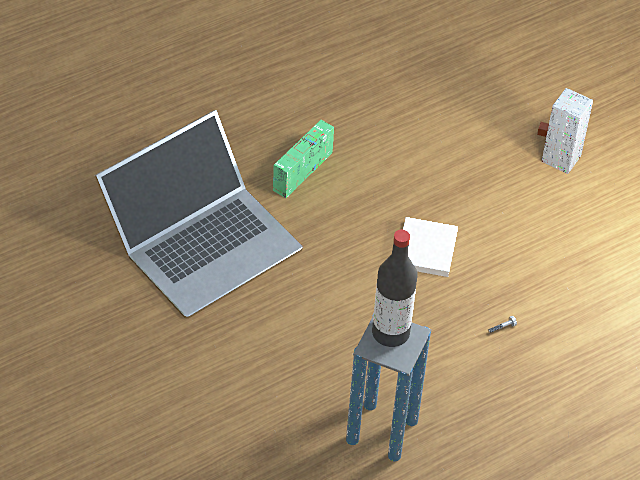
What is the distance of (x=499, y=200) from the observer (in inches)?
175.48

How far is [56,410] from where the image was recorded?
159.01 inches

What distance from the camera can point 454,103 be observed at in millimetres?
4647

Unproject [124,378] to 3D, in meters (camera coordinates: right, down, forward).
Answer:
(-0.418, 0.296, 4.097)

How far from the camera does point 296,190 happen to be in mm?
4451

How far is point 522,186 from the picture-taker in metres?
4.487

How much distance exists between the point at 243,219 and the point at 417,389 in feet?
2.204

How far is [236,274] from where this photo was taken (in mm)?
4273

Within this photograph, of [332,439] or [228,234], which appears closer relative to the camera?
[332,439]

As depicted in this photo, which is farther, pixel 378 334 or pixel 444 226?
pixel 444 226

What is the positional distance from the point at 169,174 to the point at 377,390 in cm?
71.6

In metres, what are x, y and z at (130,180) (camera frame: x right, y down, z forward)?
(-0.422, -0.132, 4.267)

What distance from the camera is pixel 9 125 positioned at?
454.4 centimetres

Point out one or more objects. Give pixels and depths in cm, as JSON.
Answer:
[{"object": "box", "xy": [431, 245], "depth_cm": 433.6}]

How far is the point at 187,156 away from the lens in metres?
4.336

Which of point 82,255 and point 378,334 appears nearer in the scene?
point 378,334

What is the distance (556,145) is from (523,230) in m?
0.226

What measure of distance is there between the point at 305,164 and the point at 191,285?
41.4 cm
